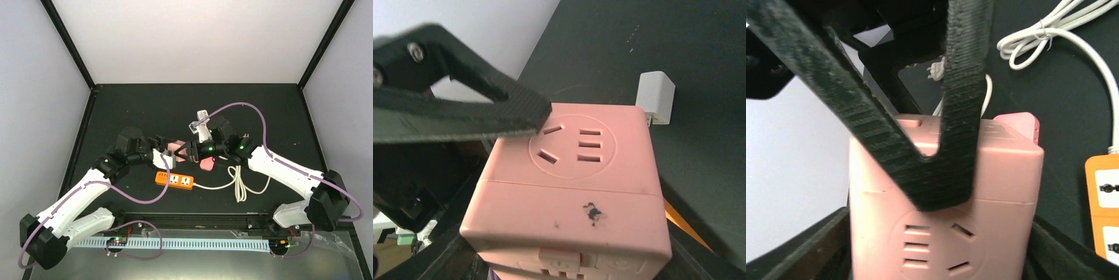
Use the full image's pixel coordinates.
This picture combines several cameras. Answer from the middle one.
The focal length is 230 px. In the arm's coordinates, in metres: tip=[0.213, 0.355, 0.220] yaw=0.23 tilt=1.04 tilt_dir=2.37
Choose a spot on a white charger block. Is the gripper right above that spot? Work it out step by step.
White charger block: at (656, 97)
Spot straight below the gripper: (563, 220)
Error right in the picture: about -0.005 m (measured parallel to the ground, though from here the point appears right of the landing spot)
Error up in the picture: about 0.135 m
Picture right, in the arm's axes = (cos(yaw), sin(yaw)) = (cos(0.23), sin(0.23)) = (0.974, 0.228)
Picture up, in the arm's axes = (-sin(yaw), cos(yaw)) = (-0.228, 0.974)
Move = error right * picture right + error up * picture up = -0.005 * (0.974, 0.228) + 0.135 * (-0.228, 0.974) = (-0.036, 0.130) m
Target = tip + move = (0.213, 0.355) + (-0.036, 0.130) = (0.177, 0.485) m
Distance to move = sqrt((-0.036)^2 + 0.130^2) = 0.135 m
Lined up (within 0.02 m)? 0.135 >= 0.02, so no
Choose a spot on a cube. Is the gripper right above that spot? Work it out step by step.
Cube: at (571, 192)
Spot straight below the gripper: (563, 220)
Error right in the picture: about 0.018 m
Error up in the picture: about 0.008 m
Picture right, in the arm's axes = (cos(yaw), sin(yaw)) = (cos(0.23), sin(0.23)) = (0.974, 0.228)
Picture up, in the arm's axes = (-sin(yaw), cos(yaw)) = (-0.228, 0.974)
Move = error right * picture right + error up * picture up = 0.018 * (0.974, 0.228) + 0.008 * (-0.228, 0.974) = (0.016, 0.012) m
Target = tip + move = (0.213, 0.355) + (0.016, 0.012) = (0.229, 0.367) m
Distance to move = sqrt(0.016^2 + 0.012^2) = 0.02000 m
Lined up (within 0.02 m)? 0.02000 >= 0.02, so no
